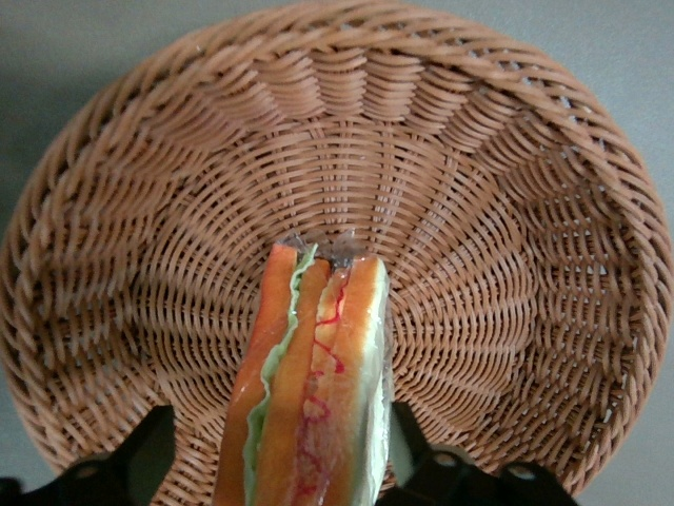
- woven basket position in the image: [337, 157]
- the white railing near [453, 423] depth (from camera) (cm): can't see any white railing
